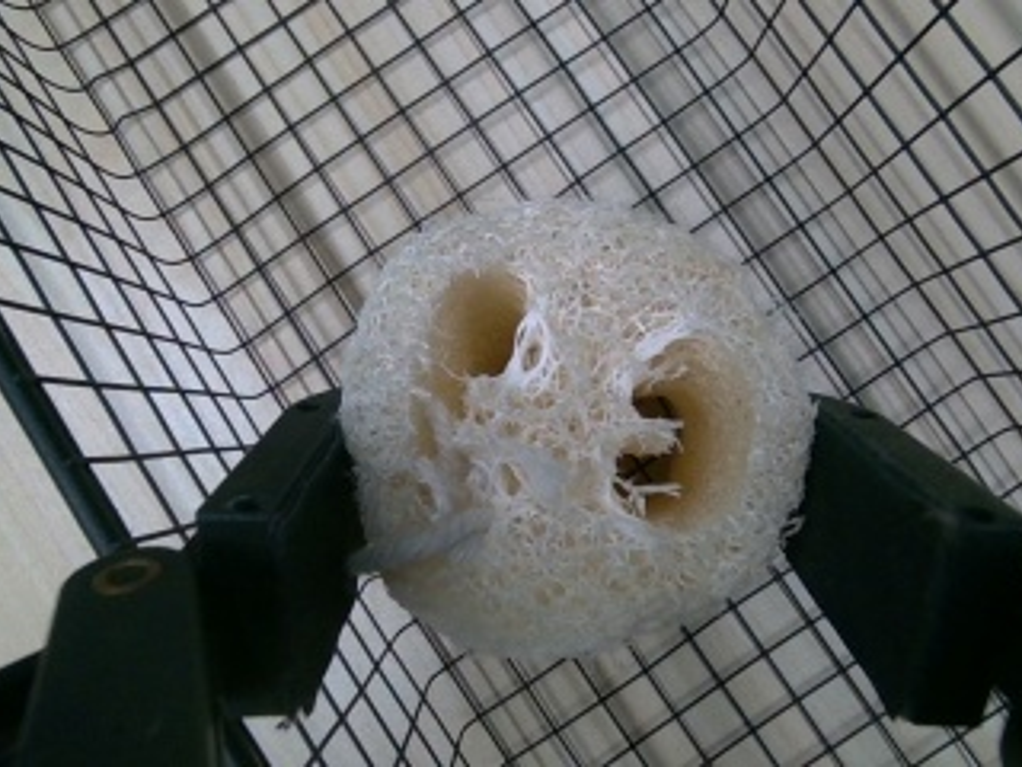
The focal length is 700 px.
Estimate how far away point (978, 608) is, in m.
0.07
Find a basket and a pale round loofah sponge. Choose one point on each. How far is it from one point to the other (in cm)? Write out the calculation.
Basket: at (161, 167), depth ≈ 17.5 cm
Pale round loofah sponge: at (579, 407), depth ≈ 7.3 cm
Gap in the image plane ≈ 11.1 cm
Depth gap = 17.5 − 7.3 = 10.2 cm
Total distance = √(gap in the image plane² + depth gap²) = √(11.1² + 10.2²) = 15.1 cm
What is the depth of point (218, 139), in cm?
17.5
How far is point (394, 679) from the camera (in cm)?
16.6
